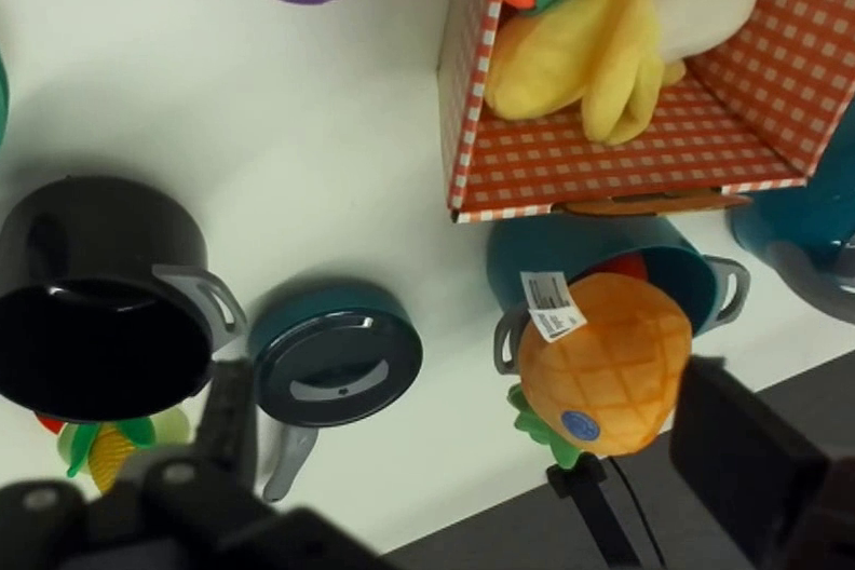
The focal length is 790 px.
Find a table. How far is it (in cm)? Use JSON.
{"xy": [349, 120], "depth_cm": 42.6}
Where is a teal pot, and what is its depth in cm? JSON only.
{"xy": [527, 246], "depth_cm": 45.8}
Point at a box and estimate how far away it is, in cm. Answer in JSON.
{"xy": [812, 42], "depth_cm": 35.7}
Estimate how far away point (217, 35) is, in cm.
38.1
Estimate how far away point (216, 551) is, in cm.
9.7
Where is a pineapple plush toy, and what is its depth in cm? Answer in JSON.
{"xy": [607, 367], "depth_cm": 37.0}
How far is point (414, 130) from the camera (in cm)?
43.8
